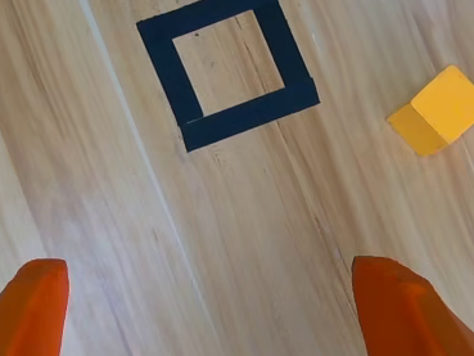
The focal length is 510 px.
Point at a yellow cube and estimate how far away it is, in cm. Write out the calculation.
Location: (450, 104)
Edges: (421, 91), (459, 136)
Size in the image = sqrt((459 - 421)^2 + (136 - 91)^2) = 59 px
True size: about 3.8 cm
Depth = focal length * true size / size in the image = 510 * 3.8 / 59 = 32.8 cm
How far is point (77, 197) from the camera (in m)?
0.357
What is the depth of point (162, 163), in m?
0.359
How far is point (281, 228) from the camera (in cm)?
35.8
